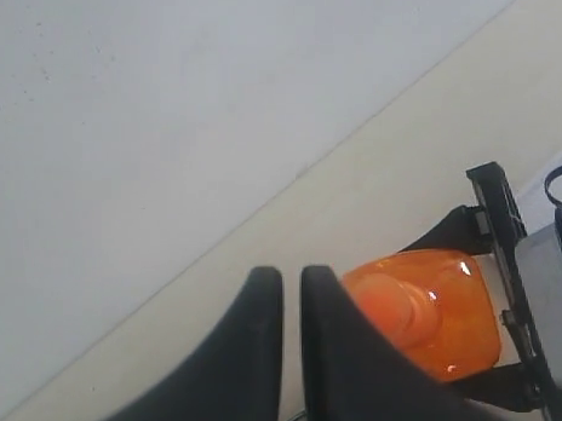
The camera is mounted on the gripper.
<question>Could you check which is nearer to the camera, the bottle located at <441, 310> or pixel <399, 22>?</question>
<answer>bottle located at <441, 310></answer>
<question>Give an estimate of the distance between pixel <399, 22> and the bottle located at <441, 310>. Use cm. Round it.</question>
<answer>44</answer>
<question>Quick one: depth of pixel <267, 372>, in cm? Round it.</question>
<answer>8</answer>
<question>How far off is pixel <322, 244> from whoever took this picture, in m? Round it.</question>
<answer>0.64</answer>
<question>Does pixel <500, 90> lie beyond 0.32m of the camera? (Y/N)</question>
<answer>Y</answer>
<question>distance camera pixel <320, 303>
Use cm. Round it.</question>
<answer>10</answer>
